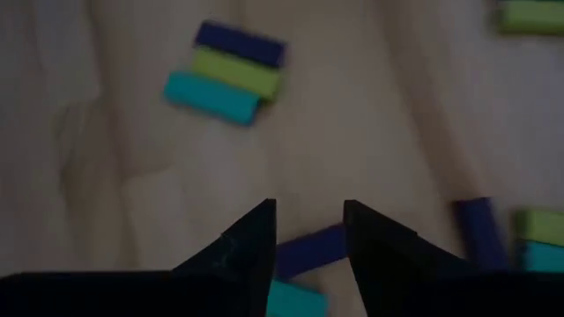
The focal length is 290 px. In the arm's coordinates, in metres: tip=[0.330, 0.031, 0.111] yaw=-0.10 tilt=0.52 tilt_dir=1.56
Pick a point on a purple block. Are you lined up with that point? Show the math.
Purple block: at (310, 251)
Going straight down, the gripper lands at: (305, 207)
Offset right in the picture: about 0.003 m
Offset up in the picture: about -0.032 m
Picture right, in the arm's axes = (cos(yaw), sin(yaw)) = (cos(-0.10), sin(-0.10)) = (0.995, -0.100)
Picture up, in the arm's axes = (-sin(yaw), cos(yaw)) = (0.100, 0.995)
Move = offset right * picture right + offset up * picture up = 0.003 * (0.995, -0.100) + (-0.032) * (0.100, 0.995) = (0.000, -0.032) m
New position = tip + move = (0.330, 0.031) + (0.000, -0.032) = (0.330, -0.001) m
Length of the move = sqrt(0.000^2 + (-0.032)^2) = 0.032 m
Lined up (within 0.02 m)? 0.032 >= 0.02, so no
